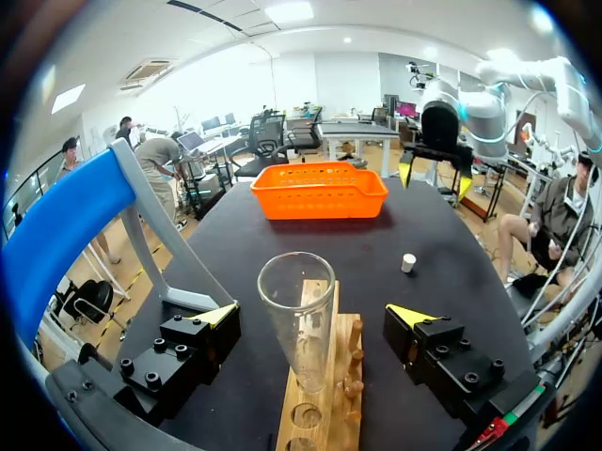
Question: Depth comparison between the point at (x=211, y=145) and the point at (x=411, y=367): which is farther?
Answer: the point at (x=211, y=145)

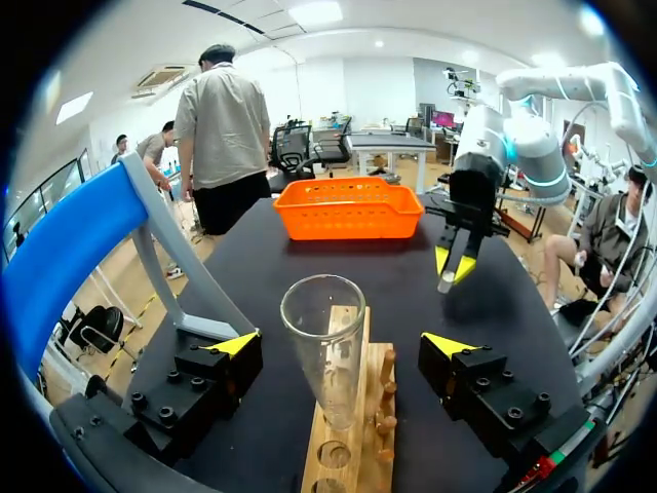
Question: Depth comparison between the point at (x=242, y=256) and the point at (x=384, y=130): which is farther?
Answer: the point at (x=384, y=130)

